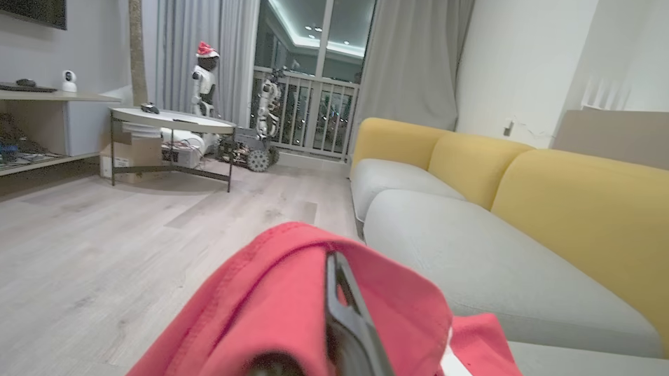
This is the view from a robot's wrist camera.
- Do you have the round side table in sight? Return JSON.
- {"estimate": true}
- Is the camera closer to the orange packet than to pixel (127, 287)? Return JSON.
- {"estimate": null}
